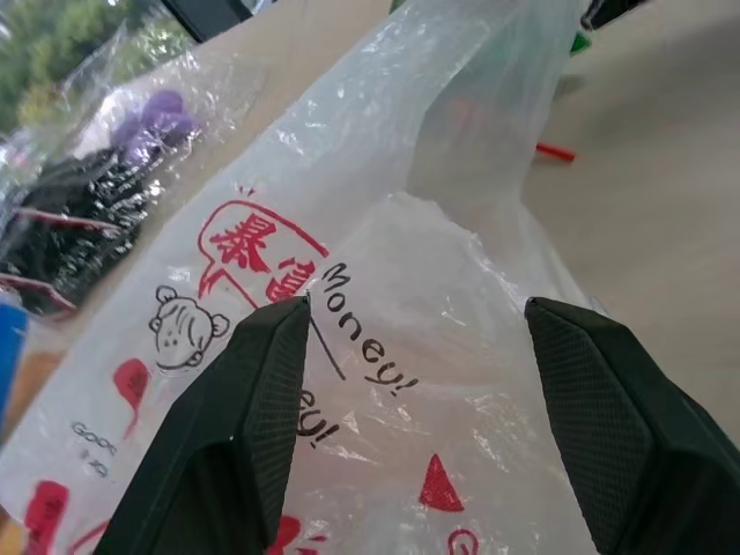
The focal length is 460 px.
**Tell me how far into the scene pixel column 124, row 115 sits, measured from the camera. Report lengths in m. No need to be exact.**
approximately 0.45 meters

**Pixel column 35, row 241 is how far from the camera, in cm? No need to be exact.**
approximately 38 centimeters

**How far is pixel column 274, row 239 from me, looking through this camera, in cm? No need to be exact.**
approximately 16 centimeters

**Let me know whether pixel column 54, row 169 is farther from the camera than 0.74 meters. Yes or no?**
no

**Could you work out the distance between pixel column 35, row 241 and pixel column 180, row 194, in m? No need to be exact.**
approximately 0.13 meters

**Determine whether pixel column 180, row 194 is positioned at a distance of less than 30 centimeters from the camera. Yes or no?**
no

